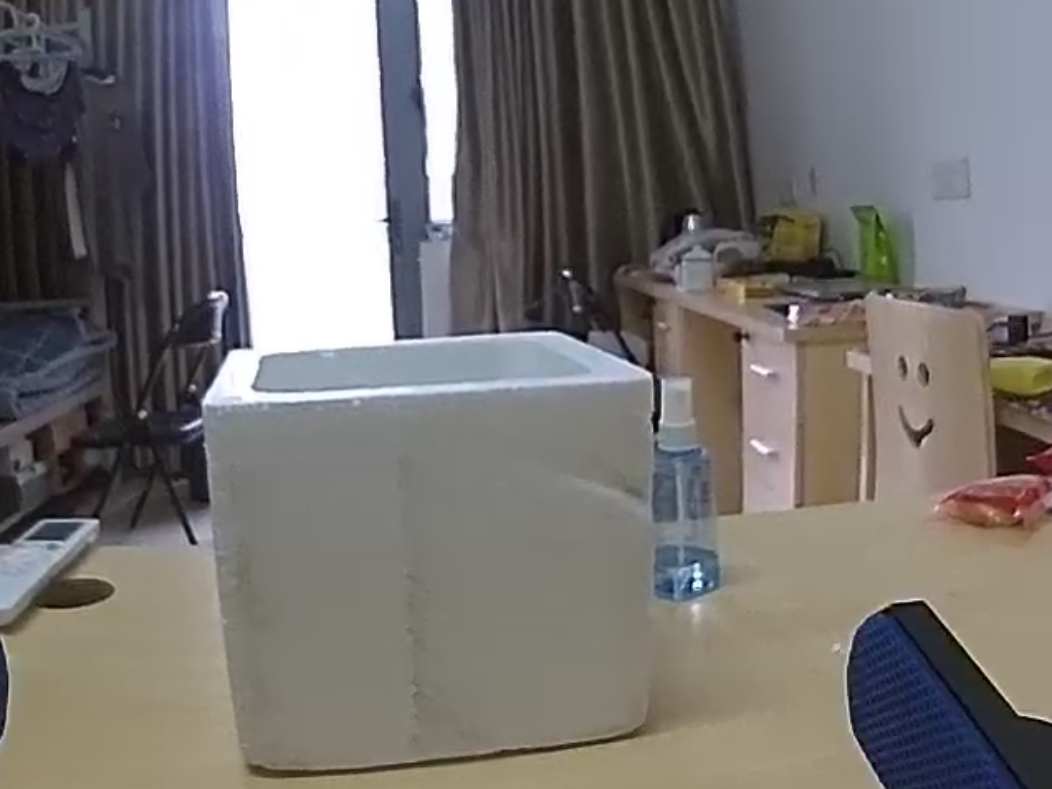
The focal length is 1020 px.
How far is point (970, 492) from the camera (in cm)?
64.5
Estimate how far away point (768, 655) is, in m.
0.480
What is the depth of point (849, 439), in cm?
179.7
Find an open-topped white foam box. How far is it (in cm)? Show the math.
Location: (430, 516)
Edge pixels: (217, 565), (650, 536)
Size in the image = √((650 − 217)² + (565 − 536)²) = 434 px
Real size ≈ 17.3 cm
Distance = focal length × real size / size in the image = 1020 × 17.3 / 434 = 40.7 cm
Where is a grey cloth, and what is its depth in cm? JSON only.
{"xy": [596, 53], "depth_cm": 377.4}
